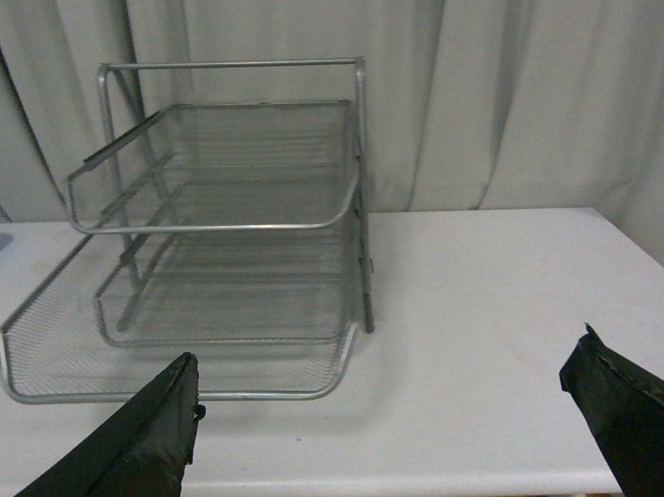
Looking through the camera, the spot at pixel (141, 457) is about 74 millimetres away.
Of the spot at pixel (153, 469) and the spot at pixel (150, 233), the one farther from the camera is the spot at pixel (150, 233).
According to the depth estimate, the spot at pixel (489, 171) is 698 millimetres from the camera.
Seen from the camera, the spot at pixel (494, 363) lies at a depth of 454 millimetres.
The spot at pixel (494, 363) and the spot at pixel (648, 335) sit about 182 millimetres from each other.
